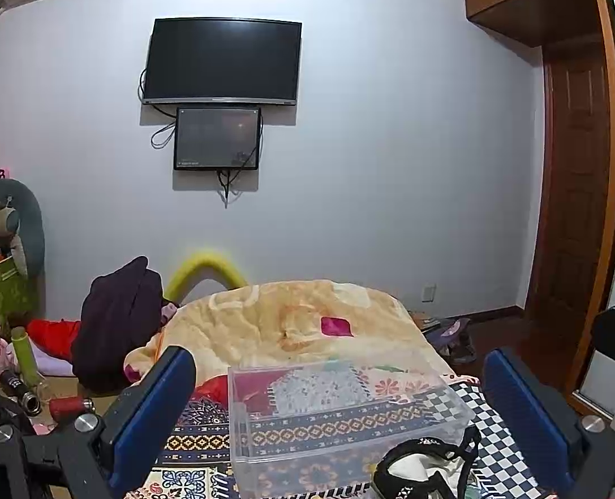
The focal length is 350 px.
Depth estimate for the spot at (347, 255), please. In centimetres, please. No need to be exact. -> 185 centimetres
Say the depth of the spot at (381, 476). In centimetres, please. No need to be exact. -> 24 centimetres
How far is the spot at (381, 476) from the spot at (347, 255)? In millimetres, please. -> 1624 millimetres
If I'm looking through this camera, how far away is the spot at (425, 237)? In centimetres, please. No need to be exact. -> 195 centimetres
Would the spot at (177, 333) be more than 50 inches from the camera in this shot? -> nope
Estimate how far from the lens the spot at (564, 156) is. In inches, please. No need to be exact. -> 70 inches
